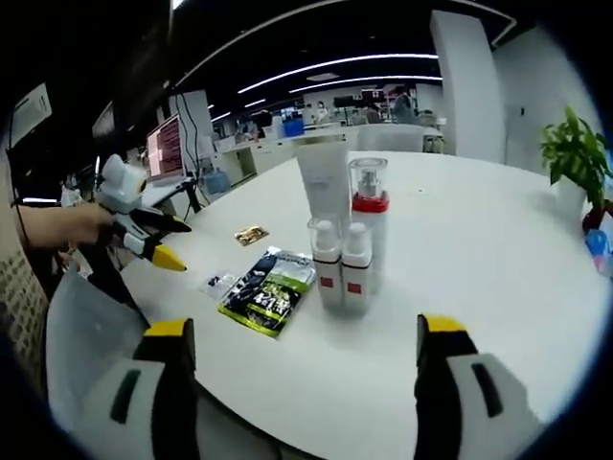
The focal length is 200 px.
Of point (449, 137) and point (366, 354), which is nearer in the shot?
point (366, 354)

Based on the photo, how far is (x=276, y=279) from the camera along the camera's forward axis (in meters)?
0.302

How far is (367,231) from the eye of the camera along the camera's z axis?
17.4 cm

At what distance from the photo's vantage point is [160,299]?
299 millimetres

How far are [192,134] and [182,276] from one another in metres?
4.318

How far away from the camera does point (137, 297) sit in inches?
12.10

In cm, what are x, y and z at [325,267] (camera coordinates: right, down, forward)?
(2.1, 3.9, 20.3)

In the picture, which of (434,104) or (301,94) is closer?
(434,104)

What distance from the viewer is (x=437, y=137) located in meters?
1.818

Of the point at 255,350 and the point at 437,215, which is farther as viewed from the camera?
the point at 437,215

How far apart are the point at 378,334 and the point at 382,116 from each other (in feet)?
13.851

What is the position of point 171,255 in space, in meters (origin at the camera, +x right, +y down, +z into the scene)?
(-0.173, 0.034, 0.220)

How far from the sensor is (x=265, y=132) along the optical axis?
286.0 cm

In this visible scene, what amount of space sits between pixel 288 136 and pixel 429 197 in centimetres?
273.8

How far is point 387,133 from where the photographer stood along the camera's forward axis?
1052 millimetres

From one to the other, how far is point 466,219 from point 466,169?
0.477 metres

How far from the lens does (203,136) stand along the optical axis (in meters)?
3.441
